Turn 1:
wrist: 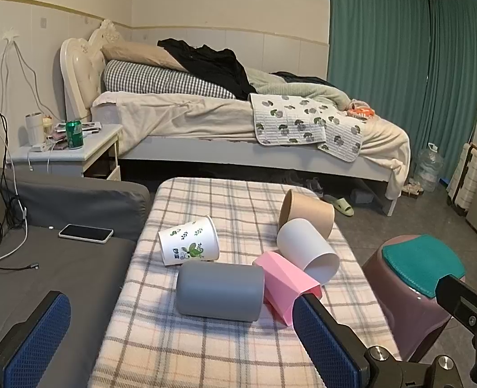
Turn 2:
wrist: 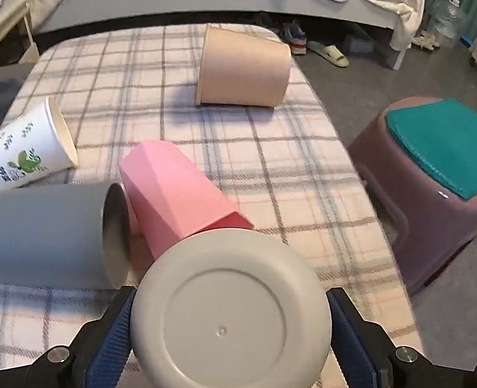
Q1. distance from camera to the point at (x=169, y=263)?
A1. 10.0 centimeters

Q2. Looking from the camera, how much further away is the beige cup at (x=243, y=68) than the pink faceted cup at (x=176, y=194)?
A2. 9.5 centimeters

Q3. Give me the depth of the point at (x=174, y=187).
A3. 19.1 centimeters

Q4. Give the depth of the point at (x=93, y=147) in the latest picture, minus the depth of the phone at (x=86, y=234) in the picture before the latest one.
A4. -43.6 centimeters

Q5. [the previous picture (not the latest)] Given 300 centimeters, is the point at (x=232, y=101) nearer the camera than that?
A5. yes

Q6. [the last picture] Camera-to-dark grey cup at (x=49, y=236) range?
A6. 15.4 centimeters

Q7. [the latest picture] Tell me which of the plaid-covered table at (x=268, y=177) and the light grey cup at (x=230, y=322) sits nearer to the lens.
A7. the light grey cup

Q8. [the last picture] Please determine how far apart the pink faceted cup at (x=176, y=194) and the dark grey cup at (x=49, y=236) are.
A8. 8.1 centimeters

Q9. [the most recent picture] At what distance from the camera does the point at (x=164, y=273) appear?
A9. 9.8 centimeters

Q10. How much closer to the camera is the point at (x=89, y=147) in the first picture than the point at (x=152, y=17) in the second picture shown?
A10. 23.1 centimeters

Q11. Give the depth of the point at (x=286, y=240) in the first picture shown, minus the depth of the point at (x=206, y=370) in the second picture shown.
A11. 34.0 centimeters

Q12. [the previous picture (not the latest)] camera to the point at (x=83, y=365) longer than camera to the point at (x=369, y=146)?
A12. no

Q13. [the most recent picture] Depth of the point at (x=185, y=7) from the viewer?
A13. 109.5 centimeters

